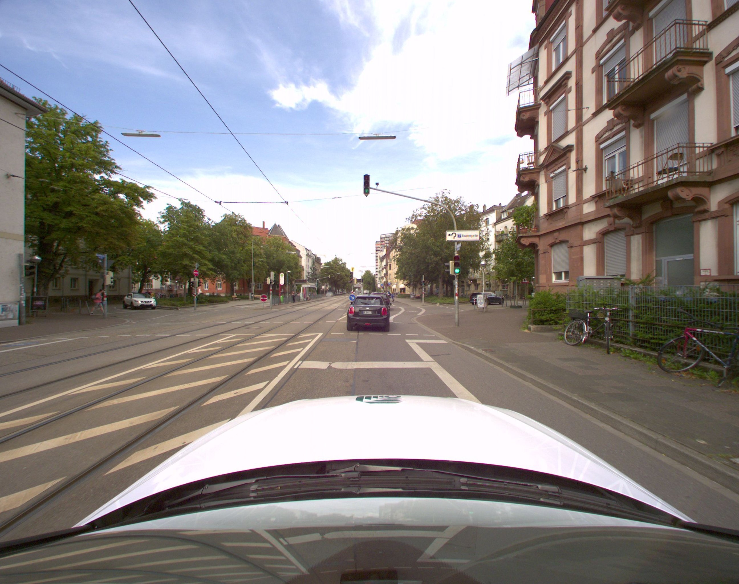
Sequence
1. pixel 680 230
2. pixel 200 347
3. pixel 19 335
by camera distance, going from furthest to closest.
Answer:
1. pixel 19 335
2. pixel 680 230
3. pixel 200 347

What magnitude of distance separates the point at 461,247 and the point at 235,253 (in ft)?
115

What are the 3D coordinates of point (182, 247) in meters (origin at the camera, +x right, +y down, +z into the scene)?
(-22.73, -5.01, 32.63)

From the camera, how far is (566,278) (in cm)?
1418

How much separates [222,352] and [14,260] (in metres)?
14.0

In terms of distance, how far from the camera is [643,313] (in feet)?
18.7

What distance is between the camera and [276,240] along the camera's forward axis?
7213cm

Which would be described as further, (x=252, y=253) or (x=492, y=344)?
(x=252, y=253)

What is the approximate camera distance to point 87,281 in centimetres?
4065

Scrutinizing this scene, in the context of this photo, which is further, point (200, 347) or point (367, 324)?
point (367, 324)

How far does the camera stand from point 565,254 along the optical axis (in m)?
14.1

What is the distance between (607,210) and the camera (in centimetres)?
1157

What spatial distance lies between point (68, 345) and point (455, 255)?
30.8 m

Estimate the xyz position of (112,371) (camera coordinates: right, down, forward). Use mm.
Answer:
(-5122, 1572, 5395)

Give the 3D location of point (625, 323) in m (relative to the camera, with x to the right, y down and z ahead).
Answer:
(5.64, 0.74, 6.21)

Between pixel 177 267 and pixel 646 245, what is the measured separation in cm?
3844

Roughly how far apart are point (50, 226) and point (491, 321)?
3039cm

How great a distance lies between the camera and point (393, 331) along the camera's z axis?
10.7m

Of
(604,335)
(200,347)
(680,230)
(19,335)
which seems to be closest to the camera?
(604,335)

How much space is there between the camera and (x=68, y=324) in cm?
1363

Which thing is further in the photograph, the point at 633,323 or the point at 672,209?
the point at 672,209

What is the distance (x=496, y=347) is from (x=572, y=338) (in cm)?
231

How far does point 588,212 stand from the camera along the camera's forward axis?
1258 centimetres
